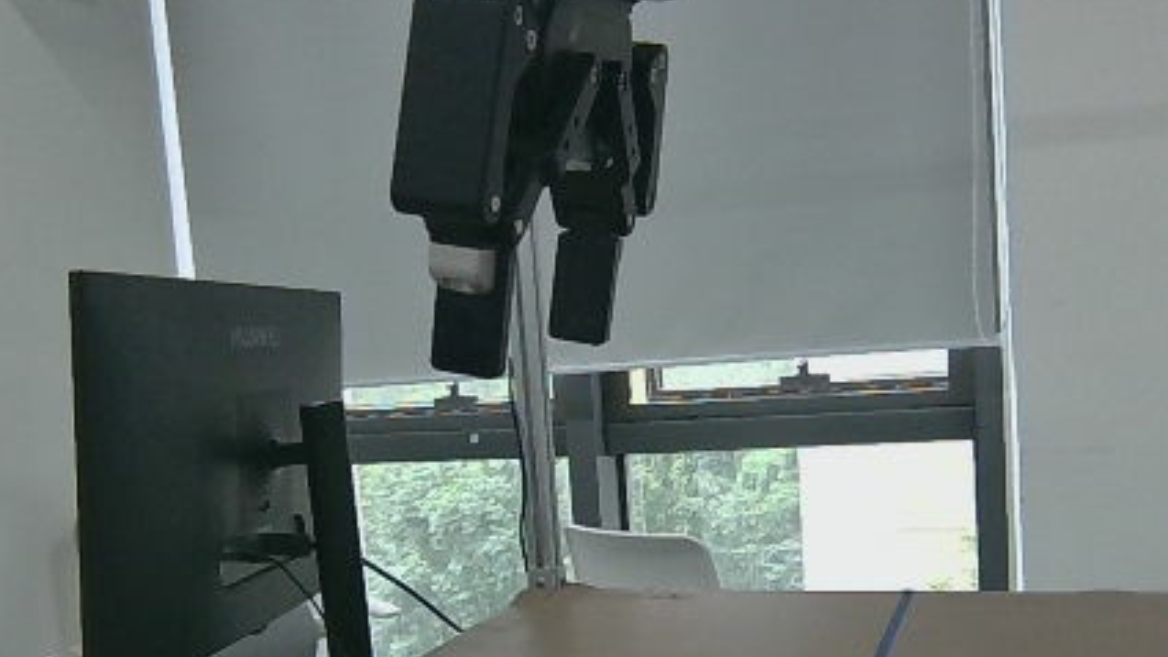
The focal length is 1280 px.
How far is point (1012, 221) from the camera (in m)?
2.279
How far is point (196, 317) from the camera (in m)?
1.055
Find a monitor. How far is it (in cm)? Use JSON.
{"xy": [212, 457], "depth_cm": 107.8}
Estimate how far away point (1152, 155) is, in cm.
220.4
